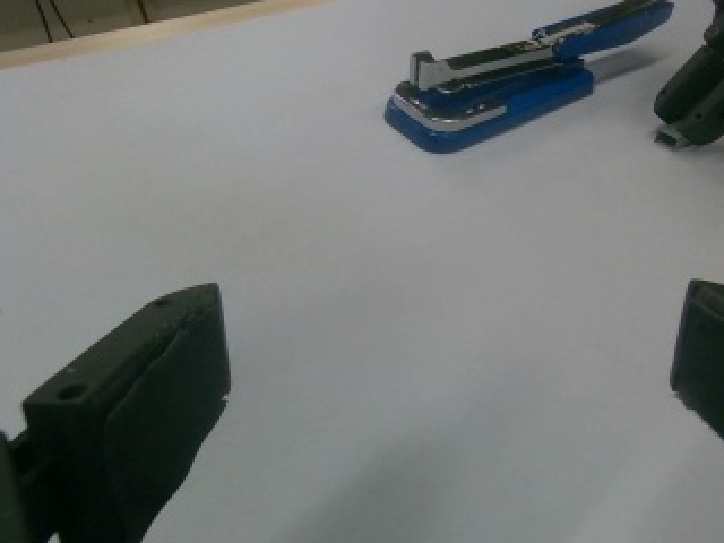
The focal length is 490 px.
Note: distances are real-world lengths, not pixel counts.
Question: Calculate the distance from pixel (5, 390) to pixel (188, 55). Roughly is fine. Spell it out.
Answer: Two hundred fifty-nine millimetres.

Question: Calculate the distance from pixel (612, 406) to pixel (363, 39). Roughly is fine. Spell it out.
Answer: Three hundred eleven millimetres.

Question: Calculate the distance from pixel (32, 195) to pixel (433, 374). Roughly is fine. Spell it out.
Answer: Two hundred seven millimetres.

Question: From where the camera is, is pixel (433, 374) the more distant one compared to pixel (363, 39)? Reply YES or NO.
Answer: NO.

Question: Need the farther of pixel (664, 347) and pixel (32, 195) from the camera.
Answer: Pixel (32, 195).

